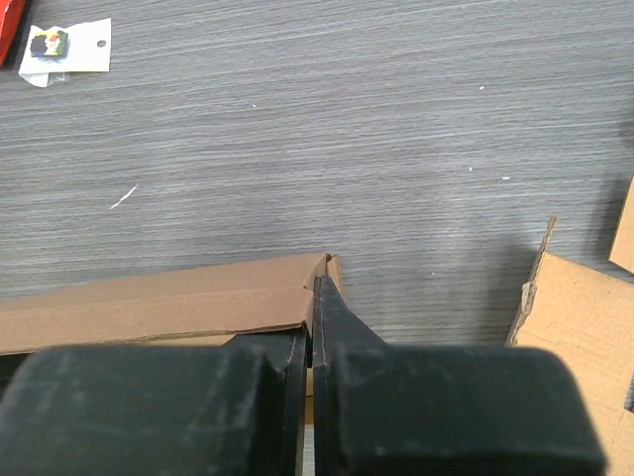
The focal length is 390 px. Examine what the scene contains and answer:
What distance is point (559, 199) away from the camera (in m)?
0.23

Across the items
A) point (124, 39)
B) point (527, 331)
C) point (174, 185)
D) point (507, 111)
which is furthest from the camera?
point (124, 39)

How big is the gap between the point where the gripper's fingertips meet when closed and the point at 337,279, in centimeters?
7.6

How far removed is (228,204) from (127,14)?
0.19 meters

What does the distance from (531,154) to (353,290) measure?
0.14 meters

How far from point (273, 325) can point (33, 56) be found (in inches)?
13.51

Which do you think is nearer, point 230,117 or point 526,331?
point 526,331

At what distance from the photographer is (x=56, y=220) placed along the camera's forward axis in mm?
277

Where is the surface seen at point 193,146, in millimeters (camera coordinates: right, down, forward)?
(-88, -65, 274)

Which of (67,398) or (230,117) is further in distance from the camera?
(230,117)

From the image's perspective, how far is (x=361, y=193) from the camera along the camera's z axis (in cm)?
24.8

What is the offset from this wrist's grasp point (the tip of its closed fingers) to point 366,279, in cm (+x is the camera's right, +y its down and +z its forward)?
(3.2, 0.7, 8.6)

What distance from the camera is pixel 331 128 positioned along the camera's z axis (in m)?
0.26

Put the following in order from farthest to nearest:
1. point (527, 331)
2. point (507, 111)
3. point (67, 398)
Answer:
point (507, 111), point (527, 331), point (67, 398)

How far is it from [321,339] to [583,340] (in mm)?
191

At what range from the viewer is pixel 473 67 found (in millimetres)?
257

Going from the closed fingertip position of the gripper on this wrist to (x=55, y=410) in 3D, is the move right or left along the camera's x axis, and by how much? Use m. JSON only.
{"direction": "left", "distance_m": 0.019}

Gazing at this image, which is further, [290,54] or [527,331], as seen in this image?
[290,54]

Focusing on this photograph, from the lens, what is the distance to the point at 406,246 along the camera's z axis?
0.24 m

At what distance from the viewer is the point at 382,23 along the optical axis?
0.28 meters

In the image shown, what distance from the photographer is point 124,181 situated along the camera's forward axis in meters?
0.28

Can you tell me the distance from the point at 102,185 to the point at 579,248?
31.4 centimetres

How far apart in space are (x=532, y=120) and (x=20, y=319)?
27.4 cm

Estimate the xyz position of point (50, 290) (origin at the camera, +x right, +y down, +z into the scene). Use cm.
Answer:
(-18.5, 3.6, 26.5)

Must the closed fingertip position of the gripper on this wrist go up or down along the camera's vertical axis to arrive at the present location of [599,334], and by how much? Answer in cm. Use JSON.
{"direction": "down", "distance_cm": 3.4}

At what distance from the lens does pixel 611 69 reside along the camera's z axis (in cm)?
24.3

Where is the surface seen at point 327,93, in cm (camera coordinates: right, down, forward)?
(0.6, -10.0, 26.8)
